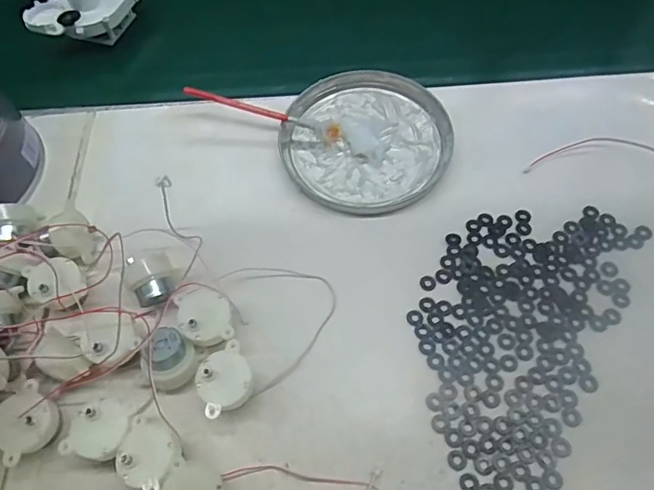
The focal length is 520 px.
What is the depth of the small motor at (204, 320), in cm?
32.2
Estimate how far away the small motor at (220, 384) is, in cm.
30.4
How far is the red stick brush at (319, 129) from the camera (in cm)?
40.5
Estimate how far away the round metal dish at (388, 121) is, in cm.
40.2
